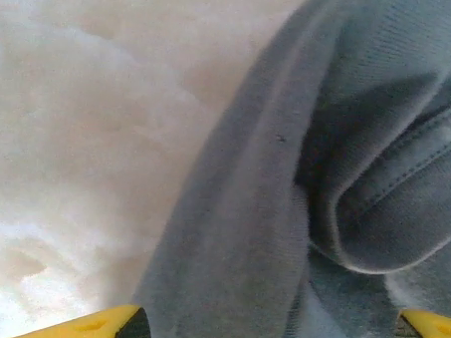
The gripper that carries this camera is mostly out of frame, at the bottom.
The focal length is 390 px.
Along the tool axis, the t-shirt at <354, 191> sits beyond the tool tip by 2.8 cm.
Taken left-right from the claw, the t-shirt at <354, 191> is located 2.3 cm to the right.
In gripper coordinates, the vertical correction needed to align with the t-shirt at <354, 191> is 2.2 cm up.
